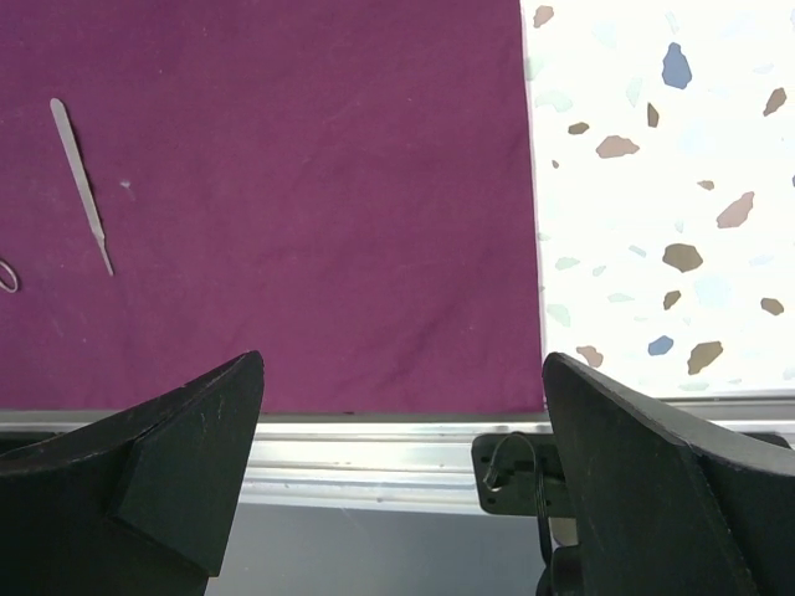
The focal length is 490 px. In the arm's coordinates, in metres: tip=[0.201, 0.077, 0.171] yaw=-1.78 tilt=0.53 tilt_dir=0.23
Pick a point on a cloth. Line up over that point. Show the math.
Cloth: pixel (307, 168)
Going straight down, the gripper lands at: (470, 234)
Error right in the image ~ -0.102 m
Error up in the image ~ 0.036 m
Image right, in the arm's axes = (cos(yaw), sin(yaw)) = (cos(-1.78), sin(-1.78)) = (-0.208, -0.978)
Image up, in the arm's axes = (-sin(yaw), cos(yaw)) = (0.978, -0.208)
Move = error right * image right + error up * image up = -0.102 * (-0.208, -0.978) + 0.036 * (0.978, -0.208) = (0.056, 0.092) m
Goal = tip + move = (0.201, 0.077) + (0.056, 0.092) = (0.257, 0.169) m
Length of the move = sqrt(0.056**2 + 0.092**2) = 0.108 m
Lined up before the move (within 0.02 m)? 0.108 >= 0.02, so no
